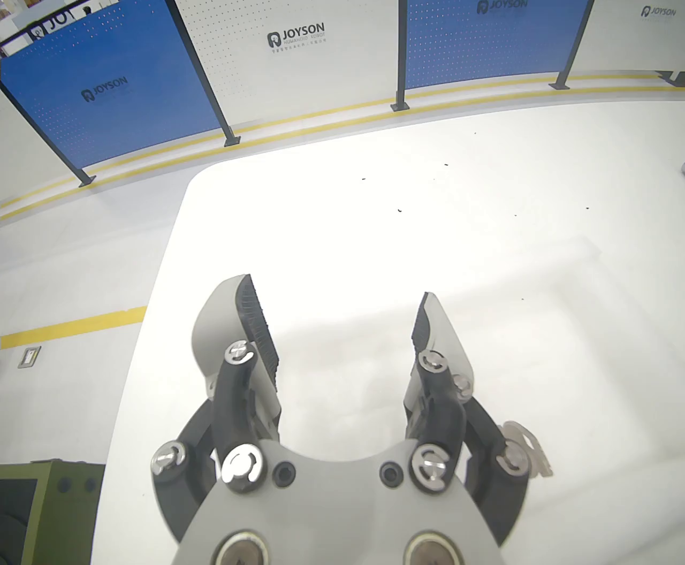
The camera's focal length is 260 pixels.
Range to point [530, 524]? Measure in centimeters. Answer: 11.4 centimeters
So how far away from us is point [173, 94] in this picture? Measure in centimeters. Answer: 174.1 centimeters
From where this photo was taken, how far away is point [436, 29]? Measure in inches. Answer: 66.0 inches
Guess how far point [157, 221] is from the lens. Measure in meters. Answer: 1.589 meters
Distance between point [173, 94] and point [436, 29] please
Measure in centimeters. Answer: 193.6 centimeters
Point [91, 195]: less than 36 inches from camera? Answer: No
